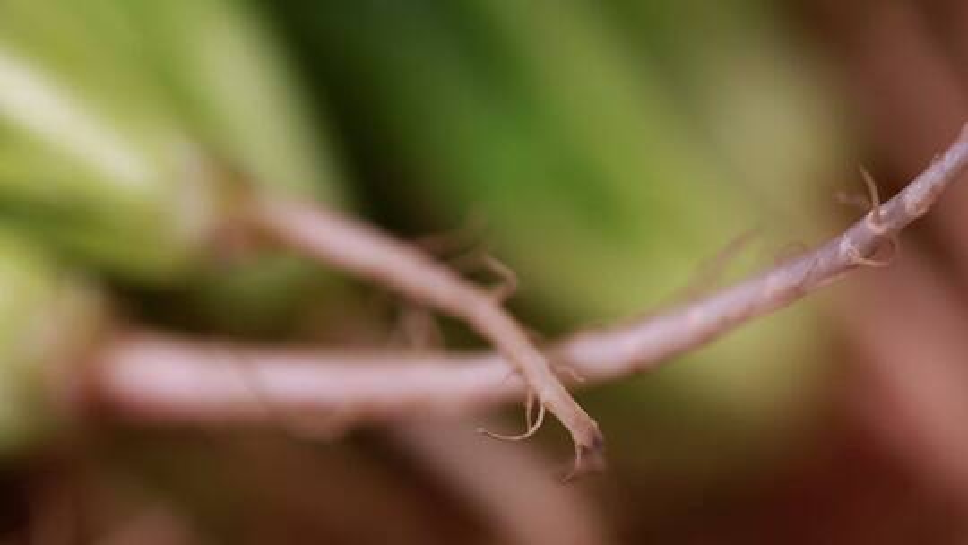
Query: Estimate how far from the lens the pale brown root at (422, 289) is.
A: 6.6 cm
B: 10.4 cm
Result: B
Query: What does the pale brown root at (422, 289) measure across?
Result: 0.2 cm
